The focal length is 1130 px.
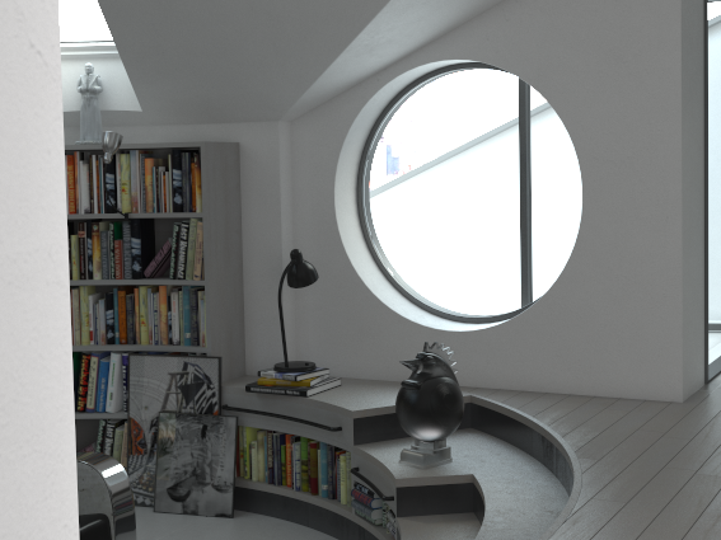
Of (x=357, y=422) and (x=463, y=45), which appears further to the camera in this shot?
(x=463, y=45)

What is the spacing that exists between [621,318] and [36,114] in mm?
4758

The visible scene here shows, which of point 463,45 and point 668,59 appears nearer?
point 668,59

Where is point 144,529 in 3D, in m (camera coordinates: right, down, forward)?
(-1.14, 1.37, 6.05)

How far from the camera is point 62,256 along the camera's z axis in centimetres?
128

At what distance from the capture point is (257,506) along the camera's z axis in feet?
20.5

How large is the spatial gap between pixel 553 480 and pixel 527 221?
62.3 feet

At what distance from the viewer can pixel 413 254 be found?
2675cm

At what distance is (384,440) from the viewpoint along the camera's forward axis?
5665 mm

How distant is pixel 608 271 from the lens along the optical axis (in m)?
5.68

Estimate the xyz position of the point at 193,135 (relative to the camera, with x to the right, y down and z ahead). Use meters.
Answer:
(-0.98, -0.79, 6.66)

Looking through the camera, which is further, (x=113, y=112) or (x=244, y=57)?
(x=113, y=112)

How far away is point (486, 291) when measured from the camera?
86.2 ft

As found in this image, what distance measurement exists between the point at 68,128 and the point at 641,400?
368 centimetres

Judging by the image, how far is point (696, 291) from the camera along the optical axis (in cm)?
579

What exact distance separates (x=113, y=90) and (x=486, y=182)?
20.2 metres

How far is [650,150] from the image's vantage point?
5.53 m

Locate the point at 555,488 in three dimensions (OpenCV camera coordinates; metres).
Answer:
(0.82, 0.92, 4.74)

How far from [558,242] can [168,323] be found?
122 ft

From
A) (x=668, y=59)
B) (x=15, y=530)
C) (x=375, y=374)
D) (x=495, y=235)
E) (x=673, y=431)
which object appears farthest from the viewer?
(x=495, y=235)

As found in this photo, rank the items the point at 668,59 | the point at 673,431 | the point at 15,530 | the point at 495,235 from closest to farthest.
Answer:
the point at 15,530, the point at 673,431, the point at 668,59, the point at 495,235

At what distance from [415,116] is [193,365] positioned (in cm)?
3194

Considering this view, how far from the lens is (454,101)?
123 ft
